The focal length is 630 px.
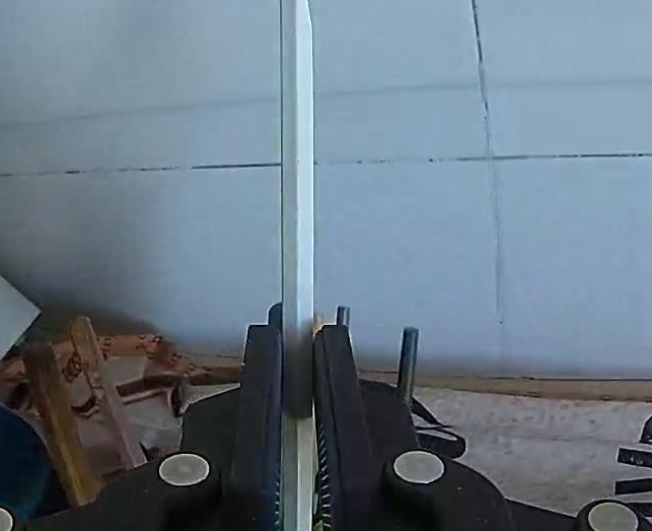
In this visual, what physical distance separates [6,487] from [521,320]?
0.27 metres

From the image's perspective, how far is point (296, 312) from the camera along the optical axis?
0.410 feet

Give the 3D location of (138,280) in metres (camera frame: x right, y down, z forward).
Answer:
(-0.102, 0.009, 0.331)

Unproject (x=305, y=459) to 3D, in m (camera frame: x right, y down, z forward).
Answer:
(-0.004, 0.040, 0.124)

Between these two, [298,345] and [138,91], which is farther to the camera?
[138,91]

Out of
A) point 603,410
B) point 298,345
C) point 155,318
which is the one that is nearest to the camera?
point 298,345

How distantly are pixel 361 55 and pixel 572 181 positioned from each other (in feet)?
0.30

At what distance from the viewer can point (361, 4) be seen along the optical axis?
195 millimetres

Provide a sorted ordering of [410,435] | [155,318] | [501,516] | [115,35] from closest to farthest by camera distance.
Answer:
1. [501,516]
2. [410,435]
3. [115,35]
4. [155,318]

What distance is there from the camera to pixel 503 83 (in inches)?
7.92

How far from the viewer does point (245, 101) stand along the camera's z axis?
0.768 feet

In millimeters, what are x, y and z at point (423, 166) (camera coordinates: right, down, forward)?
(37, -37, 233)

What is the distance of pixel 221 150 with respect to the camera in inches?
10.03

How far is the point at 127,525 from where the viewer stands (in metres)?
0.07

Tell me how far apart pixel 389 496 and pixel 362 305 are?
21.4 centimetres

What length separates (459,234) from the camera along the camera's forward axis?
0.25m

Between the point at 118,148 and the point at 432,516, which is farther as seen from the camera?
the point at 118,148

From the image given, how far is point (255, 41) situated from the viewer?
8.48 inches

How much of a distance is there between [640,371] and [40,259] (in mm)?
334

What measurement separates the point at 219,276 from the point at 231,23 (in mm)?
134

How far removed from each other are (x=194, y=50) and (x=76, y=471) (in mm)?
209

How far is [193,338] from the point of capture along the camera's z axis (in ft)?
1.14

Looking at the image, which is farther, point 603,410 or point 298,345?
point 603,410
